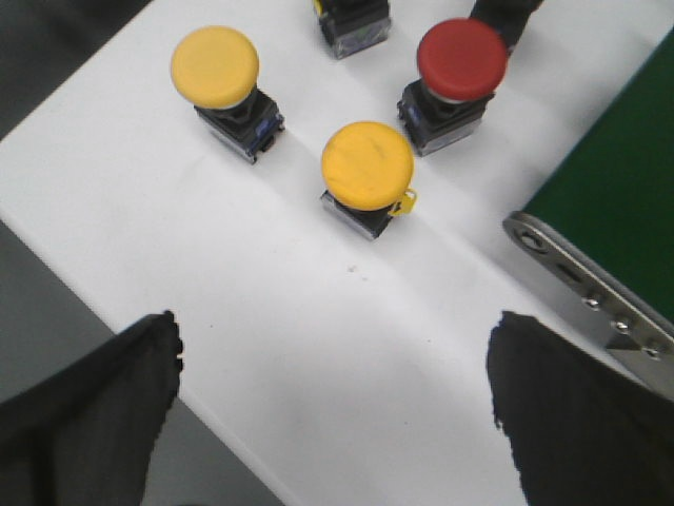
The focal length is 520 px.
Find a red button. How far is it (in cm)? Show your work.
Position in the image: (461, 55)
Edges: (417, 59), (507, 59)
Size in the image = 507 - 417 = 90 px
Real size ≈ 3.7 cm
Distance from the camera = focal length × real size / size in the image = 520 × 3.7 / 90 = 21.4 cm
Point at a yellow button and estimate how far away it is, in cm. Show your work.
Position in the image: (214, 63)
Edges: (172, 67), (258, 67)
Size in the image = 258 - 172 = 86 px
Real size ≈ 3.6 cm
Distance from the camera = focal length × real size / size in the image = 520 × 3.6 / 86 = 21.8 cm
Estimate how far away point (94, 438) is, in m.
0.078
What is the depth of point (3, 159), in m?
0.292
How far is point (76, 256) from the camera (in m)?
0.278
